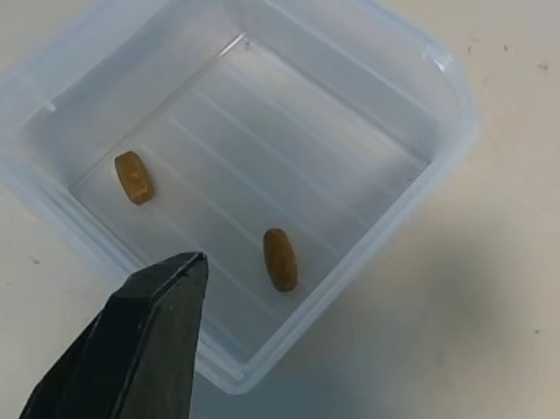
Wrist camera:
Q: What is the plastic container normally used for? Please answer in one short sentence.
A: It is normally used for holding or storing items.
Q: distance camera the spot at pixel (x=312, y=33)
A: 220 mm.
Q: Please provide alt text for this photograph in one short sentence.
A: Two small brown oblong objects lie inside a translucent plastic container on a pale surface, with a dark gripper finger in the foreground.
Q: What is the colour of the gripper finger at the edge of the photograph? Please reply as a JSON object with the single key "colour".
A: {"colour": "black"}
